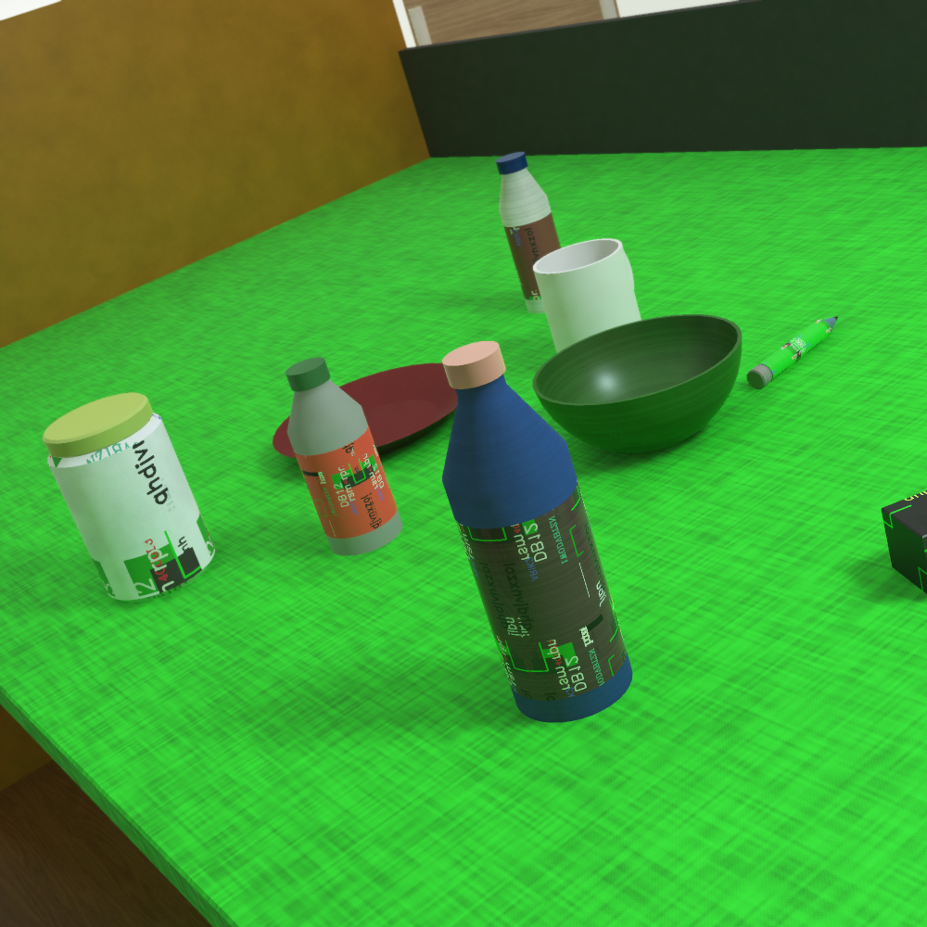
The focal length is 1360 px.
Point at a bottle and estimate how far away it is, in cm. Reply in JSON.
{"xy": [339, 463], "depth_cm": 97.8}
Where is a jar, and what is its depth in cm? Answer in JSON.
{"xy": [129, 497], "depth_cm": 100.3}
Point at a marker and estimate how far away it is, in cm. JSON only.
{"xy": [790, 352], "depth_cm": 107.8}
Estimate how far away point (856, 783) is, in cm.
63.1
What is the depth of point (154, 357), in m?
1.684
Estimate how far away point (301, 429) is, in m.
0.974
